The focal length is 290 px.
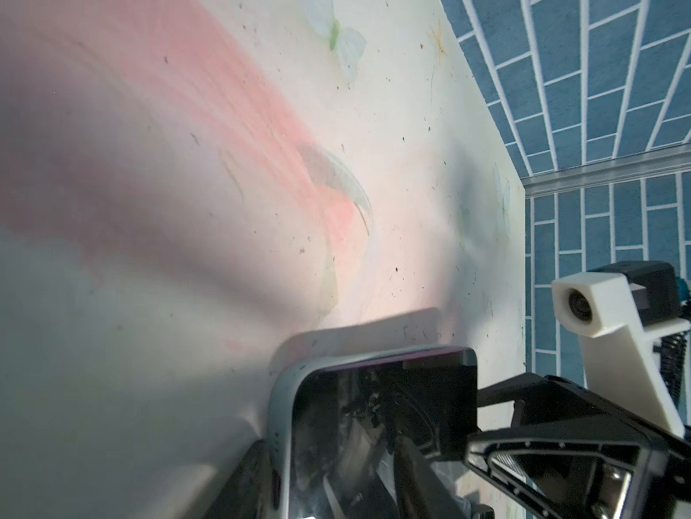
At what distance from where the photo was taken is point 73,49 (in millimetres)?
64

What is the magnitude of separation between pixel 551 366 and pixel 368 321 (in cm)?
62.3

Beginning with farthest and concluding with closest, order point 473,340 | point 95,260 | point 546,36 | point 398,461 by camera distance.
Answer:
point 546,36
point 473,340
point 398,461
point 95,260

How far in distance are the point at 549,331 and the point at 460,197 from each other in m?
0.49

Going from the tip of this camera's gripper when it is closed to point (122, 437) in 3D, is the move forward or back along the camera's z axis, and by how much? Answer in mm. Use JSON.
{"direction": "back", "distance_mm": 27}

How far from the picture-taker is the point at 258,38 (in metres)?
0.10

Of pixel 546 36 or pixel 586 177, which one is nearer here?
pixel 546 36

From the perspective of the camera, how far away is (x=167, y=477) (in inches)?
2.72

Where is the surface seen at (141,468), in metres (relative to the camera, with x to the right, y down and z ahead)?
(-0.050, 0.048, 0.065)

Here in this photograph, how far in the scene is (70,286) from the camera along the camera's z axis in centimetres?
5.8

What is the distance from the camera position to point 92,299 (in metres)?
0.06

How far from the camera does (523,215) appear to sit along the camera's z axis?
1.884 feet

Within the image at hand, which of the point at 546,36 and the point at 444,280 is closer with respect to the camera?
the point at 444,280

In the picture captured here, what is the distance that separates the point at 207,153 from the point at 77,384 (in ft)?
0.21

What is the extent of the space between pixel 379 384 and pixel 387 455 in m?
0.03

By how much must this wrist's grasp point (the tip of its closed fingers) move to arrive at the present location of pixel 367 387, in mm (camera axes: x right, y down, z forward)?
(15, -7, 32)

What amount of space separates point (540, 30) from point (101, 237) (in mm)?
417

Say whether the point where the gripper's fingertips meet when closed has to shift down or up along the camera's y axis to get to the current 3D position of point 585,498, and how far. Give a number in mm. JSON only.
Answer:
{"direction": "down", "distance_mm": 47}

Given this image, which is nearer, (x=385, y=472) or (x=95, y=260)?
(x=95, y=260)

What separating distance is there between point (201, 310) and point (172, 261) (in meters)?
0.01

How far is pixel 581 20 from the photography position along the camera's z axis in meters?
0.31

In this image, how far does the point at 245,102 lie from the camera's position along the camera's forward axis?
0.322 feet

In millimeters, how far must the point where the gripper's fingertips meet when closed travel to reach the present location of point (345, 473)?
29

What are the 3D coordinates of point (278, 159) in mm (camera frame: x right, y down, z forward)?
(-25, -33, 107)

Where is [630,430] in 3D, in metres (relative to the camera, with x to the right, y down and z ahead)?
(0.140, 0.079, 0.145)

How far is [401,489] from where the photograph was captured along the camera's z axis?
79 millimetres

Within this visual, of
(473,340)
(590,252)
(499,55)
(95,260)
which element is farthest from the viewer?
(590,252)
